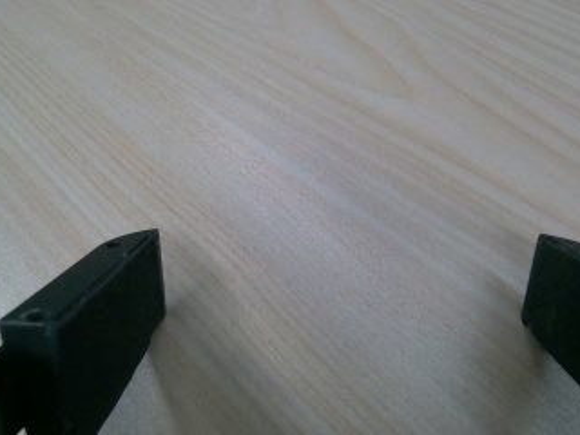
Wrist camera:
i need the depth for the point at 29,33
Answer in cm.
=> ~14.9 cm
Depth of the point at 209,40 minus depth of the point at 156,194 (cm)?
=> ~3.0 cm
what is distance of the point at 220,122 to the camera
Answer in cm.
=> ~12.6 cm
